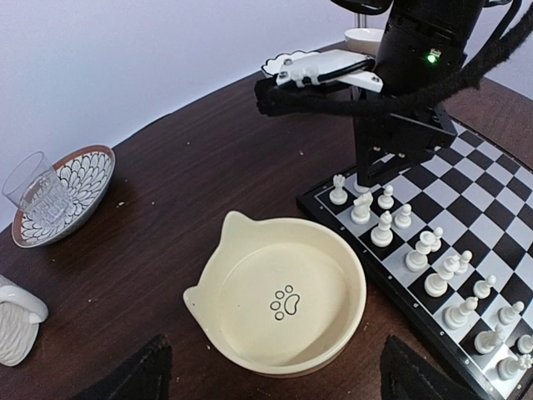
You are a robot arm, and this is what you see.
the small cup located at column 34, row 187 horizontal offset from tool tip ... 32 cm to the left
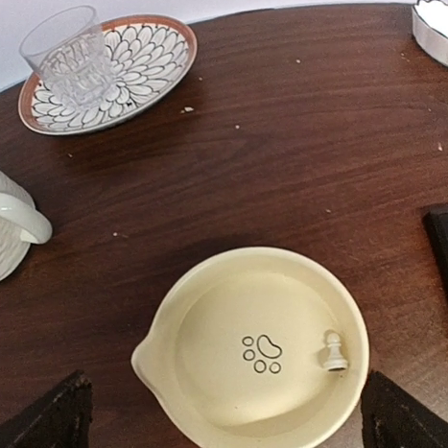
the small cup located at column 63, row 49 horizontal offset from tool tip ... 15 cm to the left
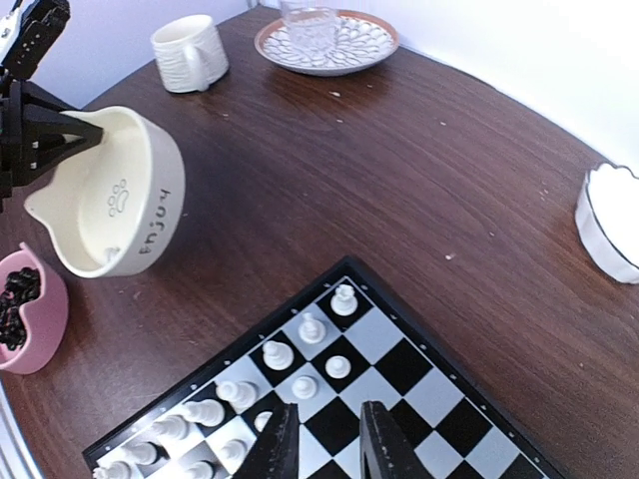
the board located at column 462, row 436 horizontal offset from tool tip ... 9 cm to the right
